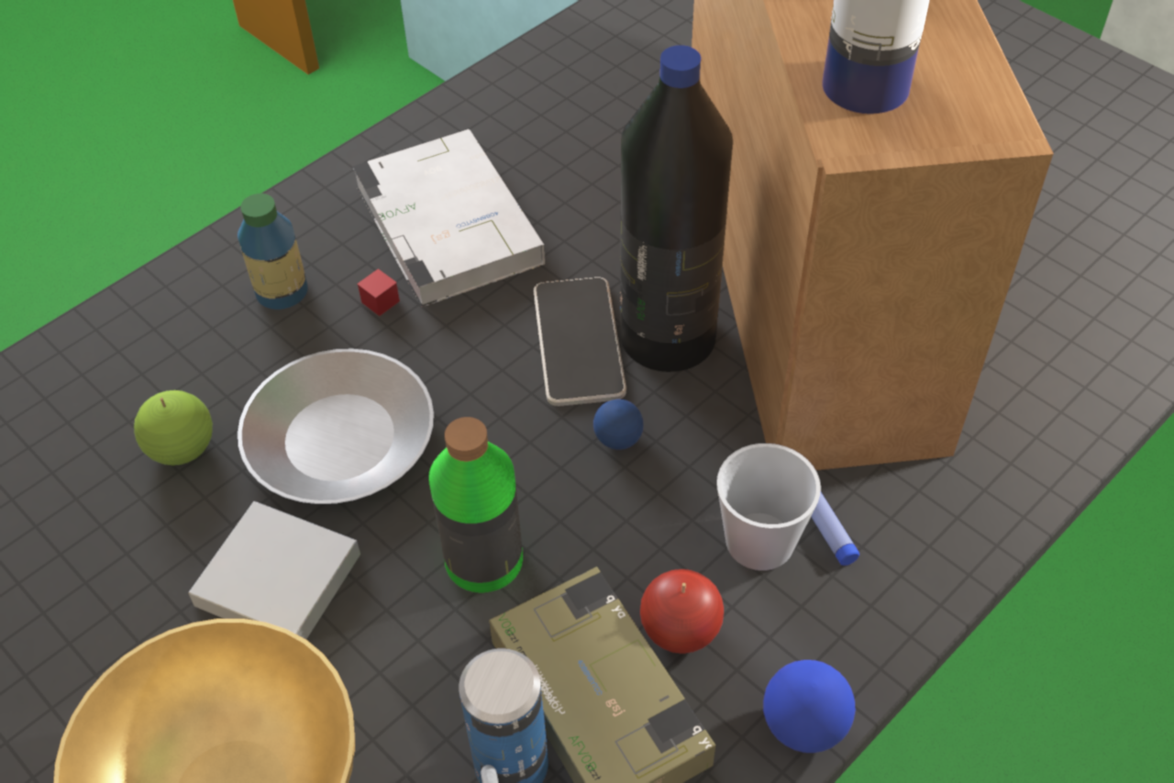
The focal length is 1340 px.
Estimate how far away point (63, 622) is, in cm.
105.7
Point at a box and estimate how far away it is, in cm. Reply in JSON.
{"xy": [603, 688], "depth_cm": 97.4}
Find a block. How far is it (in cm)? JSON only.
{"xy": [379, 292], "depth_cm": 123.9}
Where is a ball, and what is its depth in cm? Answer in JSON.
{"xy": [618, 424], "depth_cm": 112.2}
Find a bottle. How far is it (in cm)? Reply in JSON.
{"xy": [271, 254], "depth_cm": 120.8}
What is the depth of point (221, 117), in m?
2.782
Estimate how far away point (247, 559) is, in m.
1.065
